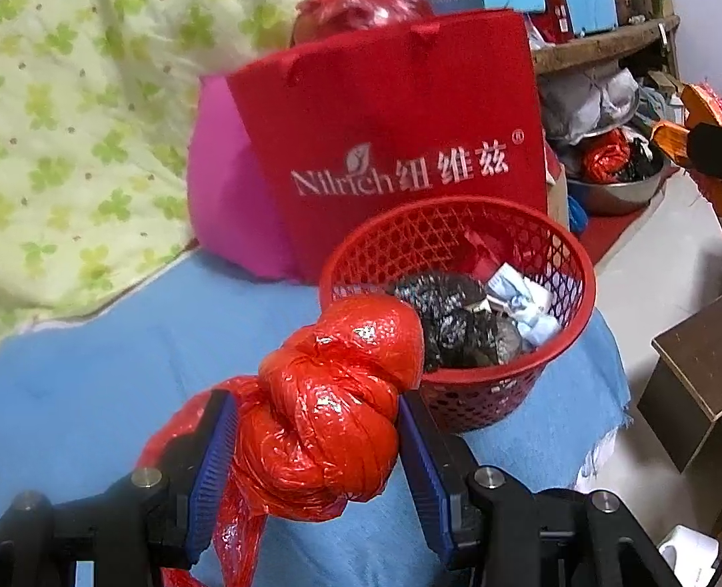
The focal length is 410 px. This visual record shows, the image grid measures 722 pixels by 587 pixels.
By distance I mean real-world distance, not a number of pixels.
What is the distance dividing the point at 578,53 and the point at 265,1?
656mm

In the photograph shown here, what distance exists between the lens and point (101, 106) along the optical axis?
0.85 meters

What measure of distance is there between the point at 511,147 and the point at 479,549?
410 mm

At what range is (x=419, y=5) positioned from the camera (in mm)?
499

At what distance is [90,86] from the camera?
810mm

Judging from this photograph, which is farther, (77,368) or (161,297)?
(161,297)

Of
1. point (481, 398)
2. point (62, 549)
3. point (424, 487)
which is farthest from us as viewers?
point (481, 398)

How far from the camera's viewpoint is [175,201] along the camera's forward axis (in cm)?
96.3

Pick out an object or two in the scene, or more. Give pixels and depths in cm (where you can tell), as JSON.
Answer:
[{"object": "knotted red plastic bag", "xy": [331, 405], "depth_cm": 10.3}, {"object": "dark wooden box", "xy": [712, 363]}, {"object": "pink bag", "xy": [231, 210], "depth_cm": 61.0}, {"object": "red mesh basket", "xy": [478, 397]}, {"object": "green clover blanket", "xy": [65, 71], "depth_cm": 75.6}, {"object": "red Nilrich paper bag", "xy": [397, 137], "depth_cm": 39.0}]

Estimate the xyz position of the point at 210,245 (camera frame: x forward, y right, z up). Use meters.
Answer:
(0.733, -0.283, 0.091)

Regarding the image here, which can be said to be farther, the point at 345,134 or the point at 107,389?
the point at 107,389

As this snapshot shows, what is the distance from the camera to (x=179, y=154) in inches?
36.35

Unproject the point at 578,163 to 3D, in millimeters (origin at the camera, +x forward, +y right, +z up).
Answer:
(1142, 714, 414)

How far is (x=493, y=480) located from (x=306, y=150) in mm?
418

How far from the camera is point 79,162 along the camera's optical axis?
861mm

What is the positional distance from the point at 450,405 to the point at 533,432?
109 mm

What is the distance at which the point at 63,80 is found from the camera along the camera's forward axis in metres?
0.76

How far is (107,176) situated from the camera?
0.91m
